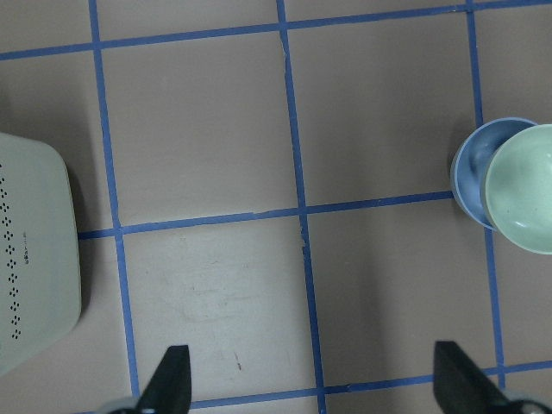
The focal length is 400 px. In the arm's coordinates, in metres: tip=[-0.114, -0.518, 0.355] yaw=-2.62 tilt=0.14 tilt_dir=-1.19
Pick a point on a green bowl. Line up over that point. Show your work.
Green bowl: at (516, 189)
Spot straight below the gripper: (285, 258)
Gap right in the image ≈ 0.289 m
Gap up in the image ≈ 0.084 m
Image right, in the arm's axes = (cos(yaw), sin(yaw)) = (cos(-2.62), sin(-2.62)) = (-0.867, -0.498)
Image up, in the arm's axes = (-sin(yaw), cos(yaw)) = (0.498, -0.867)
Move = gap right × image right + gap up × image up = 0.289 × (-0.867, -0.498) + 0.084 × (0.498, -0.867) = (-0.209, -0.217) m
New position = tip + move = (-0.114, -0.518) + (-0.209, -0.217) = (-0.323, -0.735) m
Distance to move = √((-0.209)² + (-0.217)²) = 0.301 m
Lined up already (within 0.02 m)? 0.301 ≥ 0.02, so no
